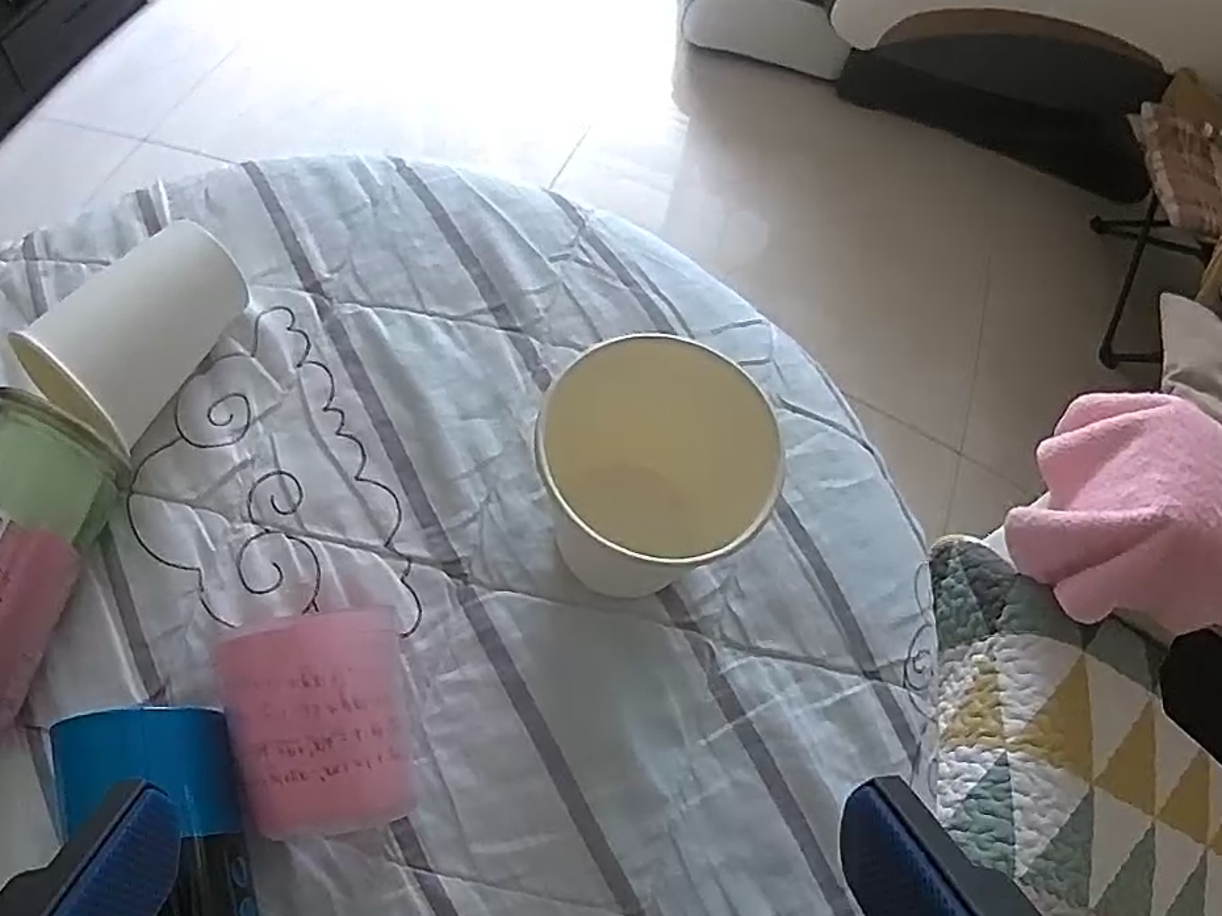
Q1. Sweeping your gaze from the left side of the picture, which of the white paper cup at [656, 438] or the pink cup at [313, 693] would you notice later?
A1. The white paper cup

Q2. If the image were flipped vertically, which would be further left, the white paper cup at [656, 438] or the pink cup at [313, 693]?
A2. The pink cup

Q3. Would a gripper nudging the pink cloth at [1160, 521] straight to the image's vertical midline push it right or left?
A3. Left

